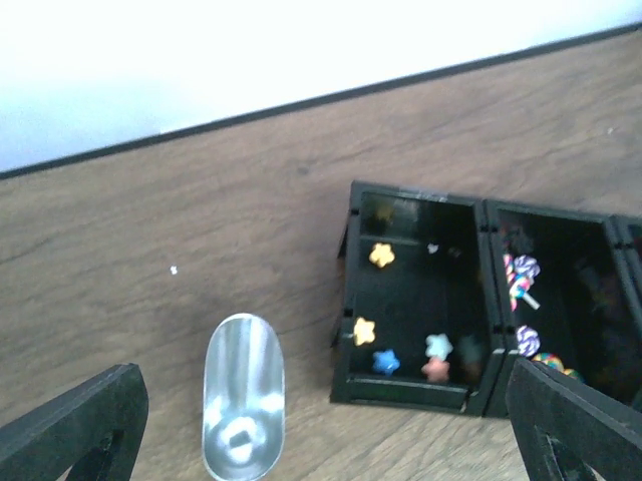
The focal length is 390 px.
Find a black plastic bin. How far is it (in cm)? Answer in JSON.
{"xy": [435, 290], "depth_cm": 38.8}
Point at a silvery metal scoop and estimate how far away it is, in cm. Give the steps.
Position in the image: (244, 385)
Edges: (204, 397), (284, 397)
Size in the image = 284 − 204 = 80 px
Actual size ≈ 5.8 cm
Depth = focal length × actual size ÷ size in the image = 390 × 5.8 ÷ 80 = 28.3 cm
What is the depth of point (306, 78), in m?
0.50
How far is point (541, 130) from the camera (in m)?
0.52
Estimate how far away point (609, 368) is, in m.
0.33
